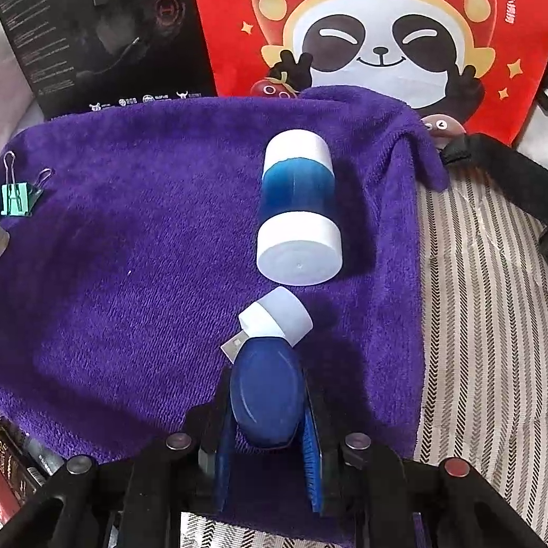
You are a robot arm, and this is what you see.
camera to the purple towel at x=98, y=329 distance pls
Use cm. The depth is 15 centimetres.
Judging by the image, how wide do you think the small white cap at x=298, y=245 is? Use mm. 33 millimetres
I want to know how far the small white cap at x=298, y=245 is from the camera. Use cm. Roughly 12 centimetres.
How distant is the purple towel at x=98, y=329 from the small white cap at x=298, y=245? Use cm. 11 centimetres
